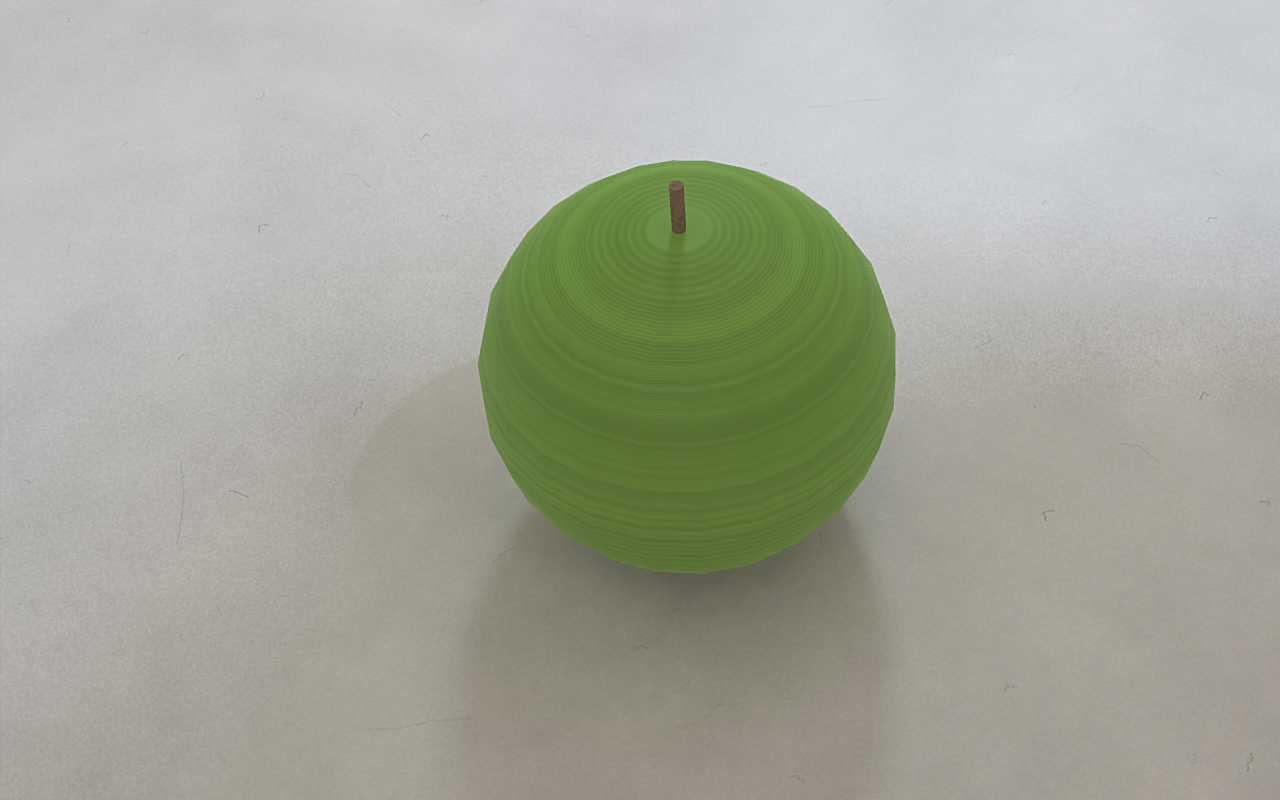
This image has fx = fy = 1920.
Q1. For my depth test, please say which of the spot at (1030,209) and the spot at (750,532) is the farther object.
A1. the spot at (1030,209)

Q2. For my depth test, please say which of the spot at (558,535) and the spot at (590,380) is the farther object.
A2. the spot at (558,535)

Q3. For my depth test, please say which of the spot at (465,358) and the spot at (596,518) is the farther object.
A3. the spot at (465,358)

